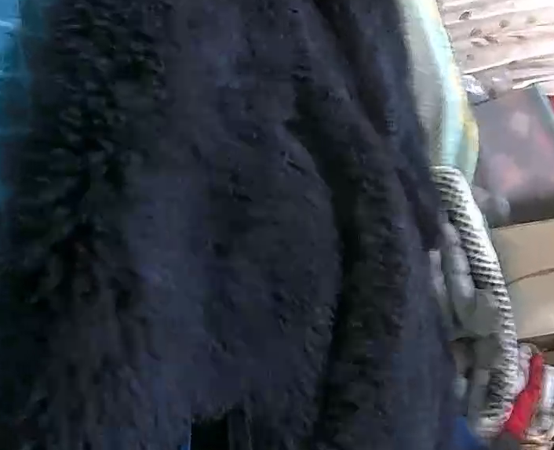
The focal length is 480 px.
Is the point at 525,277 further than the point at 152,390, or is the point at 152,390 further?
the point at 525,277

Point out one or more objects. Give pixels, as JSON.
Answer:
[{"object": "navy fleece garment", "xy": [194, 152]}]

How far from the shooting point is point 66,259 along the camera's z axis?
8.1cm

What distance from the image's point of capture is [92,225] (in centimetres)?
8.6

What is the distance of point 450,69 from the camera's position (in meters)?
0.89

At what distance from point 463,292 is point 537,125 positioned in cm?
111.8

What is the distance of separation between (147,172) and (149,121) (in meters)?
0.01

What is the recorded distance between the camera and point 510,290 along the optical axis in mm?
1193

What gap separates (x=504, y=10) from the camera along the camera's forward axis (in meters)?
1.45

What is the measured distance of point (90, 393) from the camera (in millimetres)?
79

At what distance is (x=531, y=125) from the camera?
1537mm

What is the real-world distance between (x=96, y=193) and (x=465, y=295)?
29.24 inches

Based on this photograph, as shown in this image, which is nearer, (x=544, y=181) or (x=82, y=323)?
(x=82, y=323)

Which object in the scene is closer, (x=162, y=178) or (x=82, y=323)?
(x=82, y=323)

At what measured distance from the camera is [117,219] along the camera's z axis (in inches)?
3.52

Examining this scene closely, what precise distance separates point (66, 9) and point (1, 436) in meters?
0.09

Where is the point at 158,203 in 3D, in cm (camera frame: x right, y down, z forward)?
(-2.5, -0.5, 10.2)

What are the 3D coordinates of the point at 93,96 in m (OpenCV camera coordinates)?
(-0.036, -0.027, 0.091)
